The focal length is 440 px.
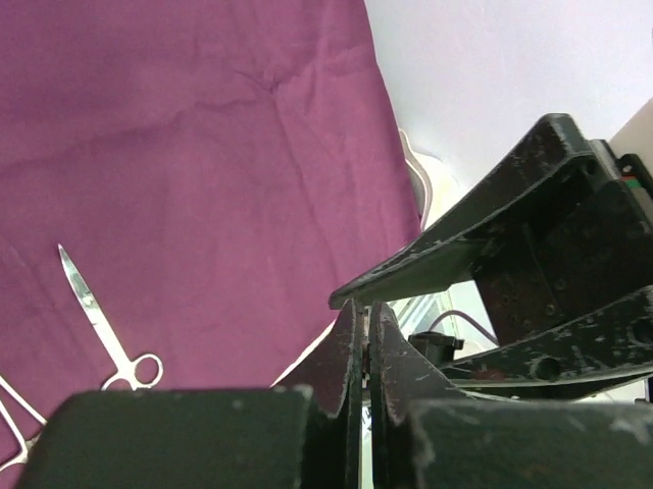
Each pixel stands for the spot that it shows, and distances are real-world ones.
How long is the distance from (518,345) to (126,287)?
31.7 cm

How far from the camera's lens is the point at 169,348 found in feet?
1.298

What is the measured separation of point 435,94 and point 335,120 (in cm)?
21.0

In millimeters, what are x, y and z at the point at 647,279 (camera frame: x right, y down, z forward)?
(101, 11, 129)

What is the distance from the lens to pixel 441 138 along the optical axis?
73.4 cm

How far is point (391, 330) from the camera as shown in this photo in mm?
107

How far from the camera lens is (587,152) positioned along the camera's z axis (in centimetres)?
14.4

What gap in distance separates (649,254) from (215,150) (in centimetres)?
39.2

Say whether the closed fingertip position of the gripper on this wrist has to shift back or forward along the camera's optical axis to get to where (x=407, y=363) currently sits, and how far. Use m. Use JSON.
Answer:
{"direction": "back", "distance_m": 0.062}

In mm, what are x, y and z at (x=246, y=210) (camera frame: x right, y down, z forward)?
(-83, -36, 472)

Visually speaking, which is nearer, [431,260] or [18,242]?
[431,260]

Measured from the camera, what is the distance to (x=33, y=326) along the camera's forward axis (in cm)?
31.8

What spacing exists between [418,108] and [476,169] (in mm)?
142

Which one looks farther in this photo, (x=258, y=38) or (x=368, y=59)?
(x=368, y=59)

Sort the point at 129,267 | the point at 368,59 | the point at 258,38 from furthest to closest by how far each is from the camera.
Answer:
the point at 368,59 → the point at 258,38 → the point at 129,267

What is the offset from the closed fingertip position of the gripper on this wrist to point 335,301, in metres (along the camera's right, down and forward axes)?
(-0.010, 0.006, 0.050)

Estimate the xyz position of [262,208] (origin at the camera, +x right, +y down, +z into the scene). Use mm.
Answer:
(-69, -40, 492)

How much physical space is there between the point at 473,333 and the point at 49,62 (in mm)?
768

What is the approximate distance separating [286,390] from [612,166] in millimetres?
158

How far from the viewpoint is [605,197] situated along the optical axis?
140 millimetres

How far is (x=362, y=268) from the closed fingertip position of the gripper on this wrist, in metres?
0.493

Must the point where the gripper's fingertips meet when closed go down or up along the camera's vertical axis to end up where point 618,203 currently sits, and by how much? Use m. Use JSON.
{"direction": "up", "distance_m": 0.033}

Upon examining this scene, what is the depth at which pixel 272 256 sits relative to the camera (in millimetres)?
500

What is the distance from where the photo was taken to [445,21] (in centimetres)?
65.0

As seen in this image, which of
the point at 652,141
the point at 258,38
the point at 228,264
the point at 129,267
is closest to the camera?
the point at 652,141

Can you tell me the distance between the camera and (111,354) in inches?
14.08

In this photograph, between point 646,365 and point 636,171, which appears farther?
point 636,171
